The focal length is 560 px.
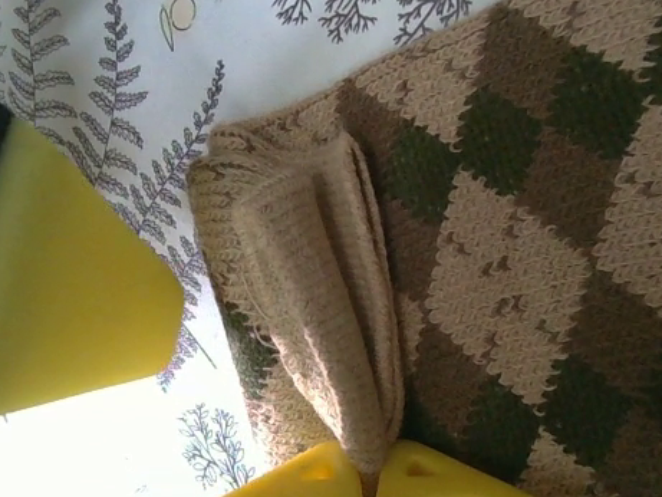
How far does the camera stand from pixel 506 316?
0.267 ft

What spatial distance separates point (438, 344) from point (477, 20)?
50 mm

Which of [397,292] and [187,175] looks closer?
[397,292]

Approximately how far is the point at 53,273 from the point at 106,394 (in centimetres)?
7.8

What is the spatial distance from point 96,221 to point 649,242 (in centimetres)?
7.2

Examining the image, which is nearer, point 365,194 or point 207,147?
point 365,194

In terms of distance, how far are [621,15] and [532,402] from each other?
0.056 m

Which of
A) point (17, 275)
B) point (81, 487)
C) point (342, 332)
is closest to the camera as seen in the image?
point (17, 275)

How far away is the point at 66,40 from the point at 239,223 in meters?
0.083

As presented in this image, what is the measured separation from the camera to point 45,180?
66 millimetres

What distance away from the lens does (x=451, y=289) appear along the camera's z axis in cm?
8.6

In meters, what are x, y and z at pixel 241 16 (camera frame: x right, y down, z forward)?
(-0.018, -0.047, 0.115)

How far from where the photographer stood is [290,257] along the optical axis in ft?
0.286

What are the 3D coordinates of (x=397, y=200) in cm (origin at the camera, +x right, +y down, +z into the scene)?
(1.1, -0.8, 9.0)

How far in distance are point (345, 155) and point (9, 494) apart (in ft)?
0.452

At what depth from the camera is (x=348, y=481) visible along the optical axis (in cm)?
7.6

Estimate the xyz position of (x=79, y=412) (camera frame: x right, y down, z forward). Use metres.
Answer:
(-0.062, 0.041, 0.140)

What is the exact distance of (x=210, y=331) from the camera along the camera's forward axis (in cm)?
12.0

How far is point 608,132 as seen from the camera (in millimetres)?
75

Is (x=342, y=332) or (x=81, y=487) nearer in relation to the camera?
(x=342, y=332)

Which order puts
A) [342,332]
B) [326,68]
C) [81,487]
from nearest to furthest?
[342,332]
[326,68]
[81,487]

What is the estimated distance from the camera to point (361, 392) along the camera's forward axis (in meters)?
0.083

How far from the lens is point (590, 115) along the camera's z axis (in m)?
0.076
